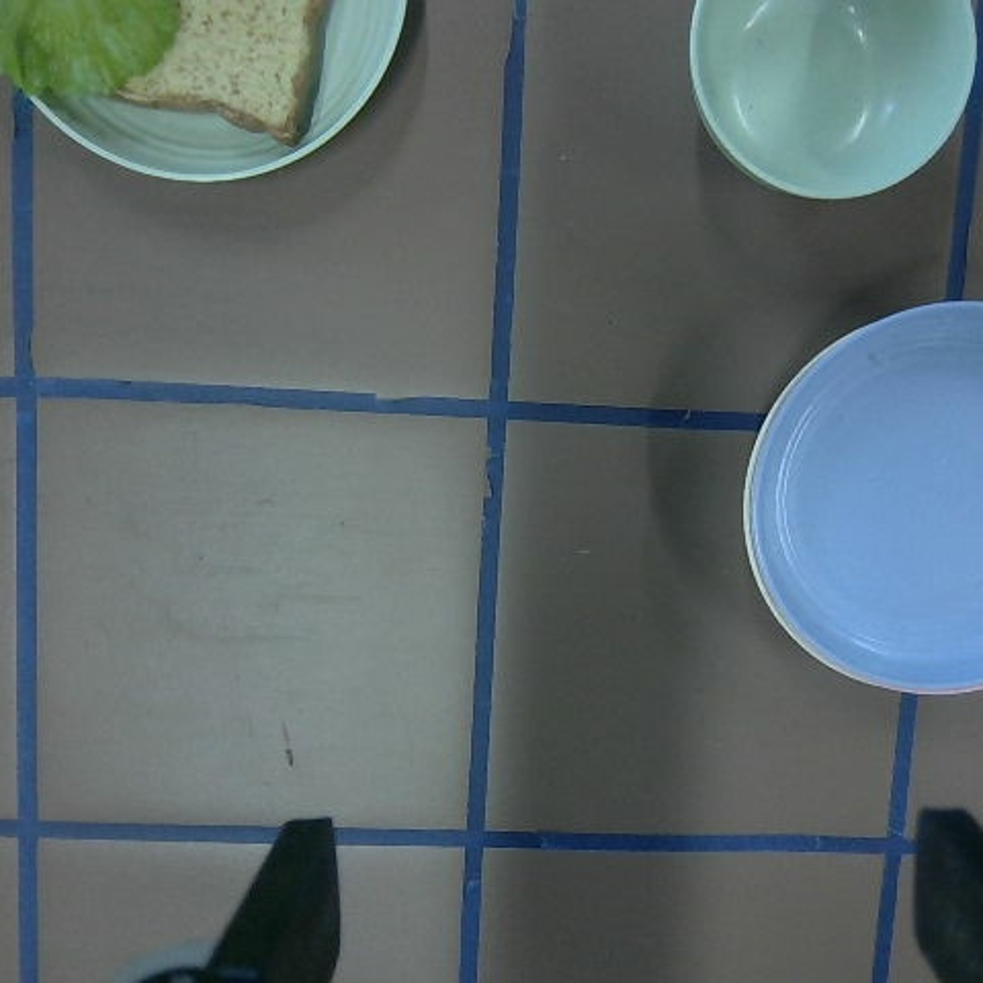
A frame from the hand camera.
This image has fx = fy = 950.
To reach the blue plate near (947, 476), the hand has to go right.
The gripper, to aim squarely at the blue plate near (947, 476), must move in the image up.
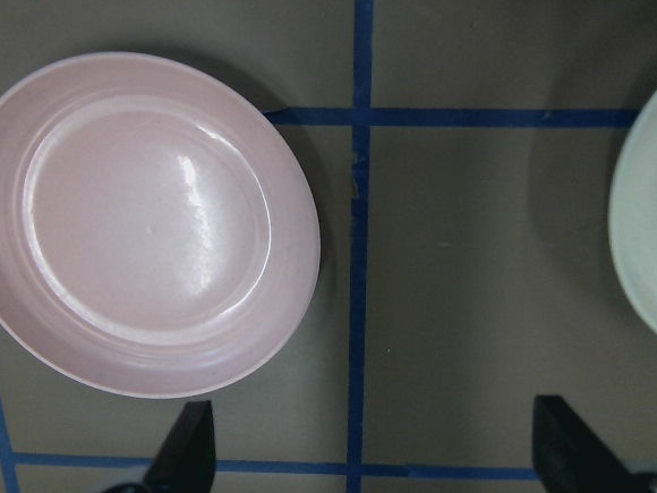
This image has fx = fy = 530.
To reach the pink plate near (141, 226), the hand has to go left.
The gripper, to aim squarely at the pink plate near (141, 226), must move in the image up.
